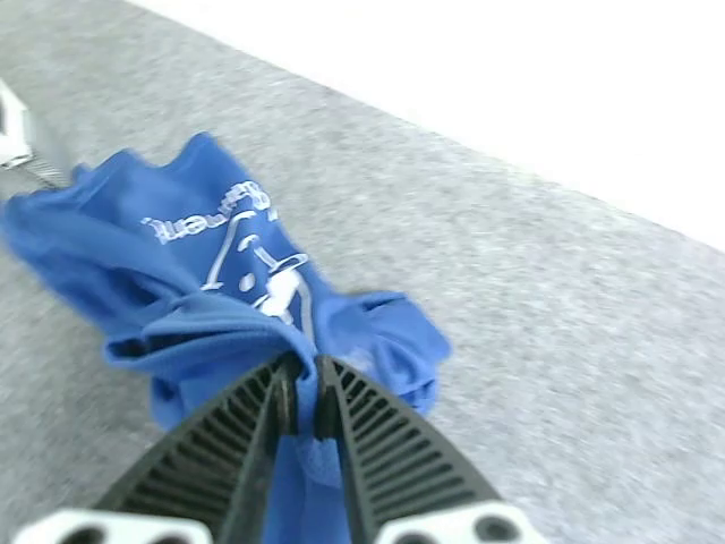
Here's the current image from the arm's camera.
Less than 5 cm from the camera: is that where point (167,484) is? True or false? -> False.
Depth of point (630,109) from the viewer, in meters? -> 0.401 m or so.
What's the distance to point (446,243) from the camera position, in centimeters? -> Looks like 39.2 cm.
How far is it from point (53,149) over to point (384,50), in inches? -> Around 11.1 in, point to point.
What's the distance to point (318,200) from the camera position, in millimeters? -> 399 mm from the camera.
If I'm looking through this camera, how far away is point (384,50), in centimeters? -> 45.0 cm, roughly.
